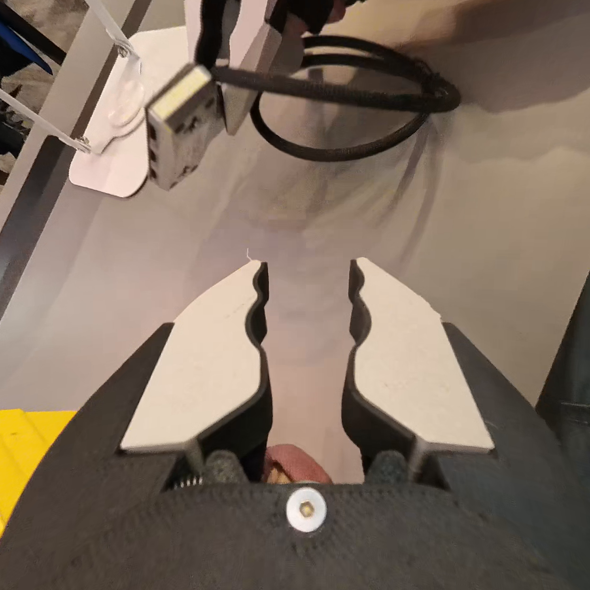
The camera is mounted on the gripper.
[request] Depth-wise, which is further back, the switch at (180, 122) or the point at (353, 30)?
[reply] point at (353, 30)
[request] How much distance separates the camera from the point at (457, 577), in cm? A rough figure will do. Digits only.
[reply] 4
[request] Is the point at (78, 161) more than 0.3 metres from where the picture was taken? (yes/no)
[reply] yes
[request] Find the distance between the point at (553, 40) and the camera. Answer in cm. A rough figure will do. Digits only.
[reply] 20
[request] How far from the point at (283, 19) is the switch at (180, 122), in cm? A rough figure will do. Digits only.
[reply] 8
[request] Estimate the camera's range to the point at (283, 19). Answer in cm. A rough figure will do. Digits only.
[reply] 17
